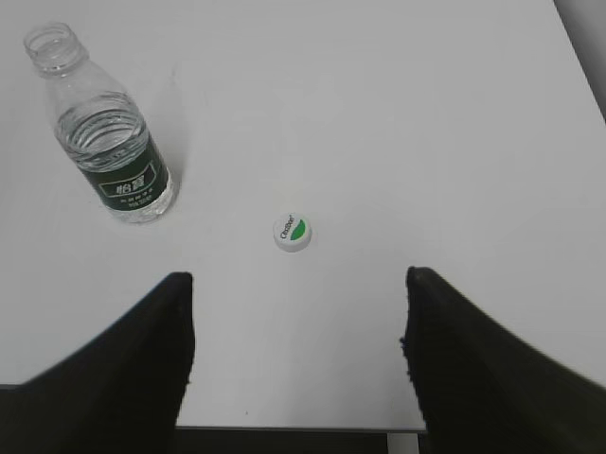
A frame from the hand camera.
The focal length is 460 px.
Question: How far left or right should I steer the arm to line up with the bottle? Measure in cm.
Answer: Left by 12.8 cm.

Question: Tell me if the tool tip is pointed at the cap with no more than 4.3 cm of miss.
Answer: No.

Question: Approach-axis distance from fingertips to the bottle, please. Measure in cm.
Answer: 21.4 cm.

